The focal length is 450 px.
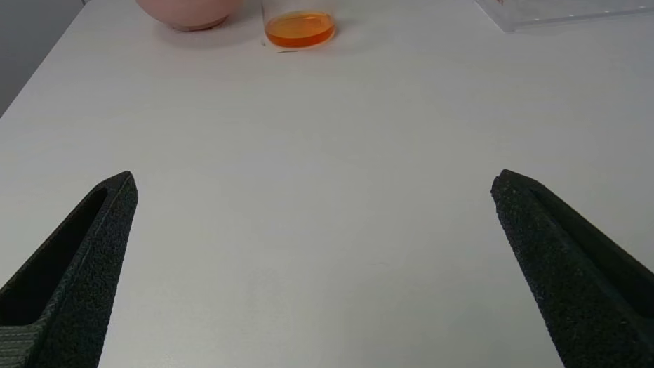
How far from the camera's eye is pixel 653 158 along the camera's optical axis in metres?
0.32

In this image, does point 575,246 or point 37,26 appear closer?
point 575,246

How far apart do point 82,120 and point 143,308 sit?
0.22 meters

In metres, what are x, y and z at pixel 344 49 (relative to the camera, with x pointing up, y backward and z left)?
(0.130, -0.446, -0.015)

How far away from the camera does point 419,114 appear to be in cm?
36.5

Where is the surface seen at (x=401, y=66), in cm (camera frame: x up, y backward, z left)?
(10.5, -41.9, -6.6)

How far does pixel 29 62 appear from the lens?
26.95 inches

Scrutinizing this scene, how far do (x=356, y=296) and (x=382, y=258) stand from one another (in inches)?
1.18

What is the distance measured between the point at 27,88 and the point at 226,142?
0.822ft

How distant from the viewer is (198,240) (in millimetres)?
281

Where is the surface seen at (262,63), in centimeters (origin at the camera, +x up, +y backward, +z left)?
(11.6, -43.7, 6.4)

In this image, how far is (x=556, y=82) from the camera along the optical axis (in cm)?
38.5

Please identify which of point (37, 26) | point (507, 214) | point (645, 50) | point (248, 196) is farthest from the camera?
point (37, 26)

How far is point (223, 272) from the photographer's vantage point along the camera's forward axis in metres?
0.26

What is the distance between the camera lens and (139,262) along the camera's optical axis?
0.27 meters

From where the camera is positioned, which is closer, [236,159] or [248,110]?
[236,159]

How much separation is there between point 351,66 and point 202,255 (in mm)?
236

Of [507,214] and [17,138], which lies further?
[17,138]

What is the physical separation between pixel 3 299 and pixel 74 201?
0.897 ft

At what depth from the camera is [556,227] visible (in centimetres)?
9.9

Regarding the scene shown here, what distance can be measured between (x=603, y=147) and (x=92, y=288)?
0.34 meters

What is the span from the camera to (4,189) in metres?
0.33

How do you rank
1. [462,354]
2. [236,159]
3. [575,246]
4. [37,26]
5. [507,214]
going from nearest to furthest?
[575,246], [507,214], [462,354], [236,159], [37,26]
